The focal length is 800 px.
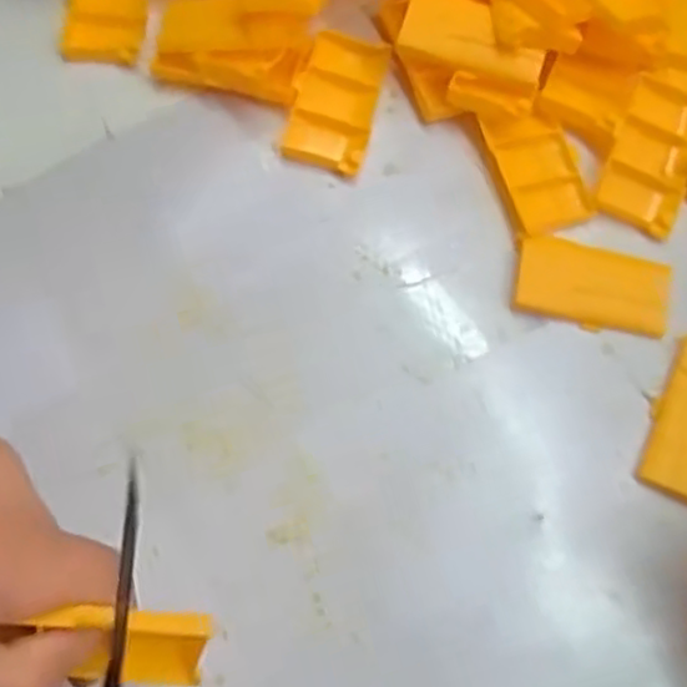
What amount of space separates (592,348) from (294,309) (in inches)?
4.85

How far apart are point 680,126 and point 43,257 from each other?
28.0 centimetres

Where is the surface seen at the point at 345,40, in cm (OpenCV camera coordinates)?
(0.1, -14.0, 35.6)

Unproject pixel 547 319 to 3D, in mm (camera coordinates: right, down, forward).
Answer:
(84, -10, 326)

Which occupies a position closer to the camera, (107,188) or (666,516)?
(666,516)

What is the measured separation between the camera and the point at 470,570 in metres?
0.301

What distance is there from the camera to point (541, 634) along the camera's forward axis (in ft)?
0.964

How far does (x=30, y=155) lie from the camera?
0.349 meters

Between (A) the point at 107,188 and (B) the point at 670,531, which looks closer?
(B) the point at 670,531

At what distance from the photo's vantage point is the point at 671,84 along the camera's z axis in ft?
1.113

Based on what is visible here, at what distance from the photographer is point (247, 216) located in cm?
33.9

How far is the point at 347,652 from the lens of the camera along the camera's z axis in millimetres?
296

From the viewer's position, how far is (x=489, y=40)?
13.05 inches

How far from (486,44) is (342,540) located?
0.692 ft

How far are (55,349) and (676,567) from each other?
0.253 m

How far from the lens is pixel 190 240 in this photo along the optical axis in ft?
1.109

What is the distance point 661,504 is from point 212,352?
184 millimetres

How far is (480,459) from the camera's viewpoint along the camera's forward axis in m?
0.312

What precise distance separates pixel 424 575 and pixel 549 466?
0.063 metres

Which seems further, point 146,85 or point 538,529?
point 146,85

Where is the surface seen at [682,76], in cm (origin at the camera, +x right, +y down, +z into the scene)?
(15.1, -11.9, 34.0)
